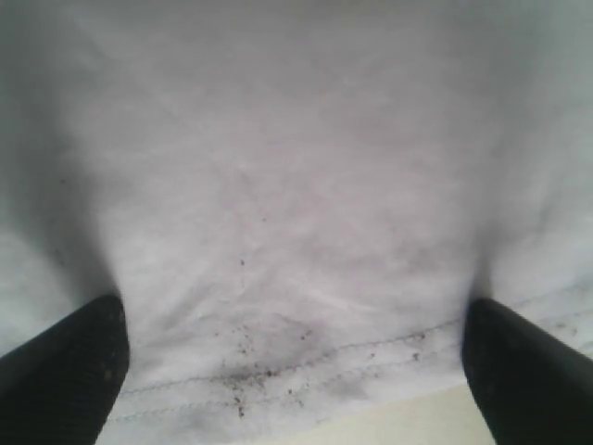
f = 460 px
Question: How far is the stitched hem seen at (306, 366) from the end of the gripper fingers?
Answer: Close to 1.1 centimeters.

